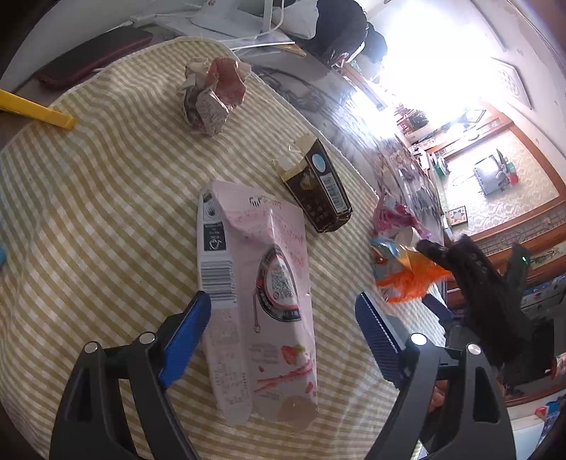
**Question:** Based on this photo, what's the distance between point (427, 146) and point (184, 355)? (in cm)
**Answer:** 488.7

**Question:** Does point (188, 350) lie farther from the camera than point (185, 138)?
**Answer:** No.

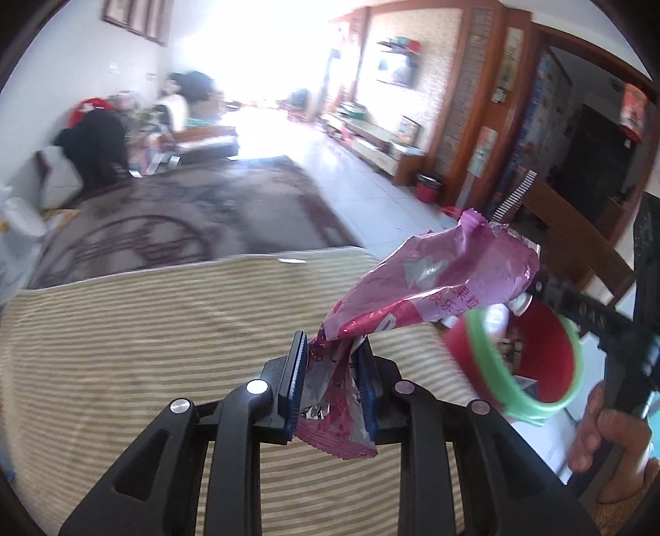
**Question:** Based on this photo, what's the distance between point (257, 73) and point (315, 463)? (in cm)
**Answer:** 519.2

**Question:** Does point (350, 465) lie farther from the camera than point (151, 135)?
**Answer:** No.

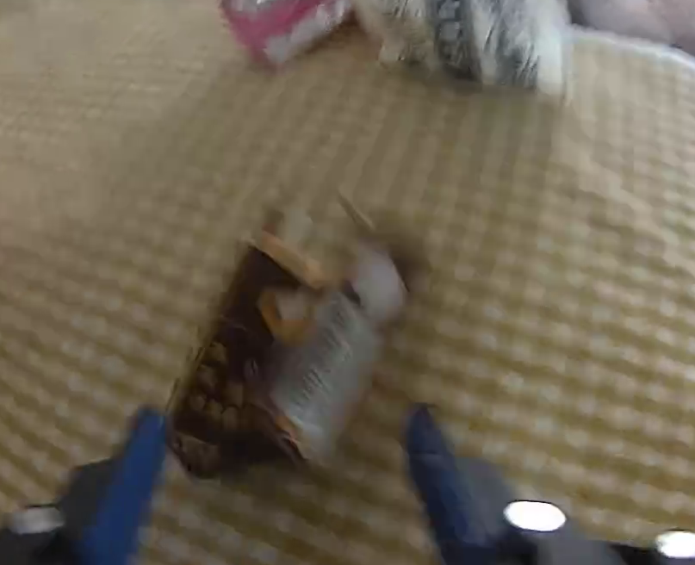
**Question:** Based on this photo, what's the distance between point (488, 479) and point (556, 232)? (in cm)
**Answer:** 10.7

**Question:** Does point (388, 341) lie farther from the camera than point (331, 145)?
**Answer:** No.

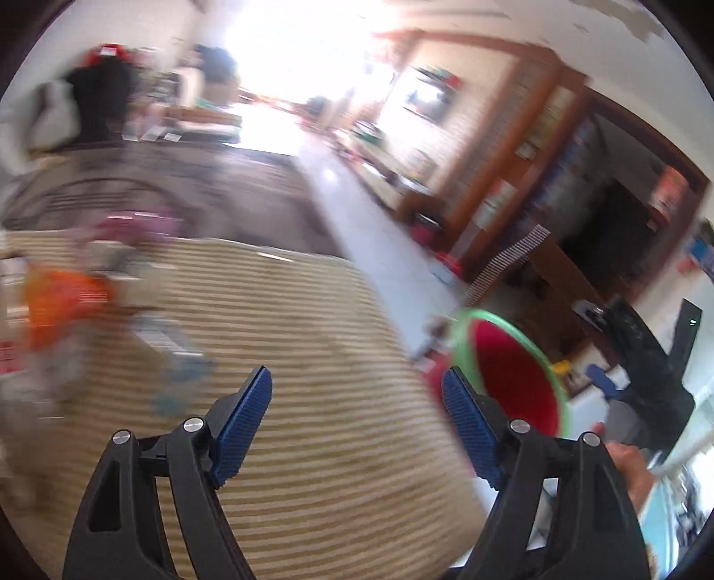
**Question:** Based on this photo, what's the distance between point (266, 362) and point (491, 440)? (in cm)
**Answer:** 21.9

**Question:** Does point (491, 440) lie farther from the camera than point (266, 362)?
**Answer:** No.

